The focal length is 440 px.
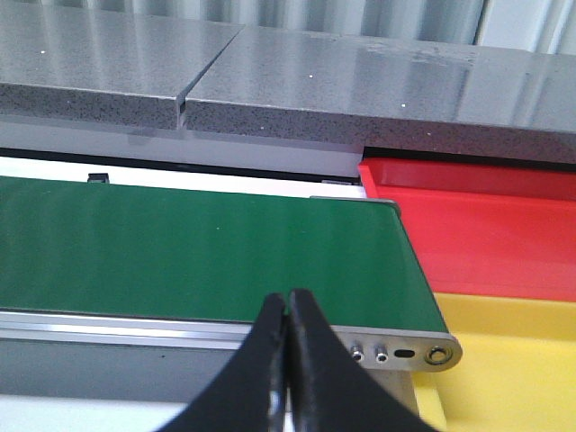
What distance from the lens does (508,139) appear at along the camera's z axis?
0.514 m

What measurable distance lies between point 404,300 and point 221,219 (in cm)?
14.7

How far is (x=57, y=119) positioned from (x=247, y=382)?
53.7 centimetres

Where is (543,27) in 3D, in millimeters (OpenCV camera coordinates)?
(584, -404, 1012)

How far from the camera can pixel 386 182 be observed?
55.6 centimetres

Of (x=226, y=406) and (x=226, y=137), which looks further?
(x=226, y=137)

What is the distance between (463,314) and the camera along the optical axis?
1.128 feet

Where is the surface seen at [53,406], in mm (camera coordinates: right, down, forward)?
(-141, 122, 272)

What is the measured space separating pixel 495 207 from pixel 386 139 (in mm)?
156

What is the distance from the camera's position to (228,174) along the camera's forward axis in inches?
22.33

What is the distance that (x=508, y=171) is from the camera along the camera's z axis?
54.4 centimetres

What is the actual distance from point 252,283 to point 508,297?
0.203 meters

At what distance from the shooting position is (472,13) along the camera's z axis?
1026mm

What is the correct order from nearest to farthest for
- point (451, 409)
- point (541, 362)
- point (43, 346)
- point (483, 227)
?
point (43, 346), point (451, 409), point (541, 362), point (483, 227)

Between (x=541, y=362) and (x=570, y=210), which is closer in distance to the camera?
(x=541, y=362)

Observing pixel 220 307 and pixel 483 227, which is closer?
pixel 220 307

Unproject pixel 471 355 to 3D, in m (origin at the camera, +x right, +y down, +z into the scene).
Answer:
(0.136, 0.110, 0.327)

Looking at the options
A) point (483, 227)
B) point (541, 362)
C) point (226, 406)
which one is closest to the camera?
point (226, 406)

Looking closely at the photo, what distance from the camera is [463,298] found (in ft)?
1.117

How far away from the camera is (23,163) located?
54.5cm

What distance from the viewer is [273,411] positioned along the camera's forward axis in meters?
0.065

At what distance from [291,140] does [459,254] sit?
9.05 inches

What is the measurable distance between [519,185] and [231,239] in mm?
405
